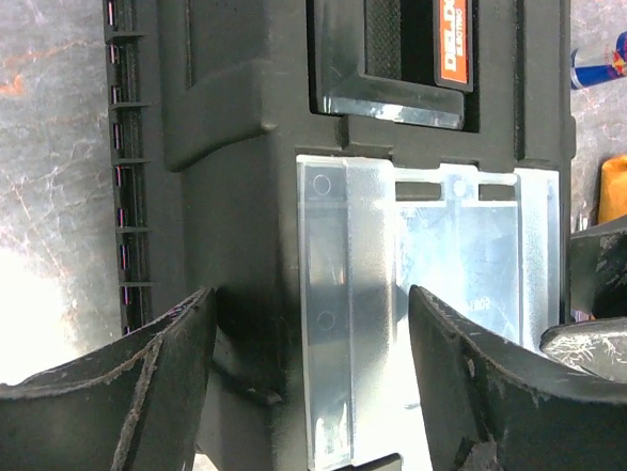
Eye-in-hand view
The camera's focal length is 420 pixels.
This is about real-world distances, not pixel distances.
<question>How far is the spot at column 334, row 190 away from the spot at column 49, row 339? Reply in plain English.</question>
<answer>24.0 centimeters or so.</answer>
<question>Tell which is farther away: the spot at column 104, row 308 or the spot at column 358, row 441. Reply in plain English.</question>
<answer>I think the spot at column 104, row 308.</answer>
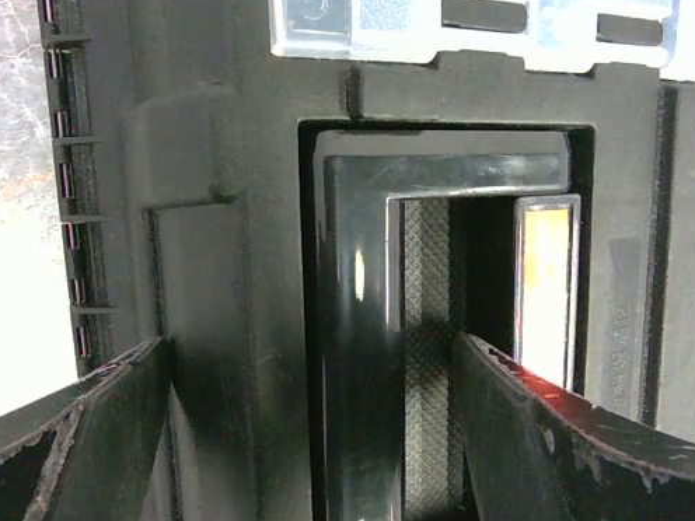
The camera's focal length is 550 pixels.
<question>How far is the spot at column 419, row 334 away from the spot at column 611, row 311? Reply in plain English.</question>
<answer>5.1 centimeters or so.</answer>
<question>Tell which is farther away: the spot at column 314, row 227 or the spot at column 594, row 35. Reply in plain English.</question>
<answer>I think the spot at column 594, row 35.</answer>
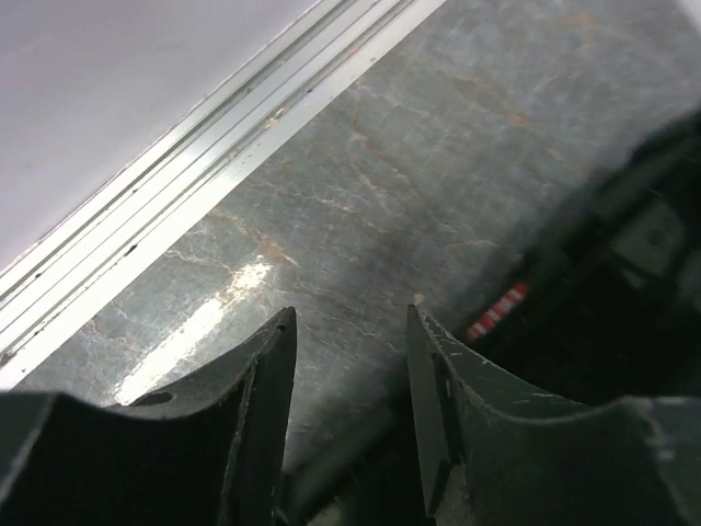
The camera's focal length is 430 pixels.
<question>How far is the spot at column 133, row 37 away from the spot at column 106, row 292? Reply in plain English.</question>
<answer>16.2 centimeters or so.</answer>
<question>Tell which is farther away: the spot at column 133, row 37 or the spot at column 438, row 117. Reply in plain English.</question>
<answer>I think the spot at column 438, row 117.</answer>
